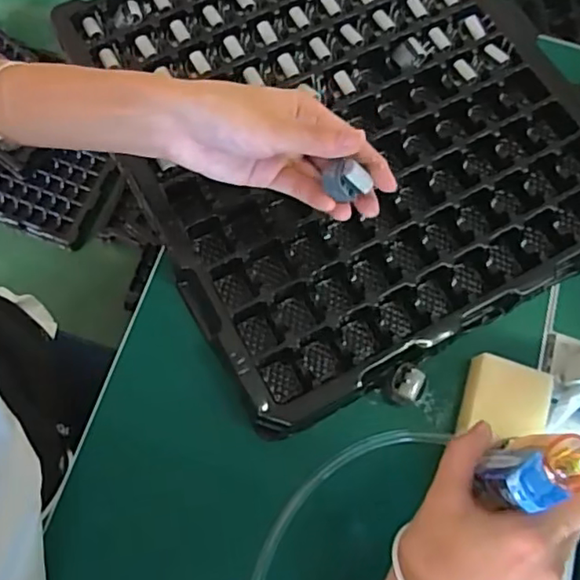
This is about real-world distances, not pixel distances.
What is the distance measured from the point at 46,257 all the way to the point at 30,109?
930mm

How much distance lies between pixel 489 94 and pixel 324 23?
15.1 cm

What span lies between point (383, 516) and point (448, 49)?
37.4 cm

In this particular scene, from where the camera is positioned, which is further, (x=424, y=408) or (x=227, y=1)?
(x=227, y=1)

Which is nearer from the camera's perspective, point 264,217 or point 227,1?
point 264,217

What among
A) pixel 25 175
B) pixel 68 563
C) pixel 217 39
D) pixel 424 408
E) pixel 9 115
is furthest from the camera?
pixel 25 175

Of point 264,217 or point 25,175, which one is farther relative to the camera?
point 25,175

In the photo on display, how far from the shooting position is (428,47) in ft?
1.68

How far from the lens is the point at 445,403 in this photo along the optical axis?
45.2 centimetres

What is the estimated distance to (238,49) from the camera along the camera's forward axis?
49.8cm

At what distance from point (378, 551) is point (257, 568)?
8.1cm

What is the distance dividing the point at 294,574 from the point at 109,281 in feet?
2.96

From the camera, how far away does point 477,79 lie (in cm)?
50.2

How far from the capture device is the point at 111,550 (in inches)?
16.23

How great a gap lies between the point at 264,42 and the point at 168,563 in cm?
41.0

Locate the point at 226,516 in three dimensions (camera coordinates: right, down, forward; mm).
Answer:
(-46, 155, 428)

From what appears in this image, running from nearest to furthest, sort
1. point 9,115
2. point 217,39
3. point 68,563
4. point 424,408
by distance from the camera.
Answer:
1. point 9,115
2. point 68,563
3. point 424,408
4. point 217,39

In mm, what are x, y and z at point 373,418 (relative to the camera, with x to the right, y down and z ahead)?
(57, 89, 439)

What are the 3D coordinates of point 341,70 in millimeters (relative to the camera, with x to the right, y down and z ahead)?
(41, -184, 492)

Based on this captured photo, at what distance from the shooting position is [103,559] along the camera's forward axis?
40.9 centimetres

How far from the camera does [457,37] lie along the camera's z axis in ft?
1.69

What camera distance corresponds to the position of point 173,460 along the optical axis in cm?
43.5

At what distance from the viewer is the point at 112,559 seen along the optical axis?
16.14 inches
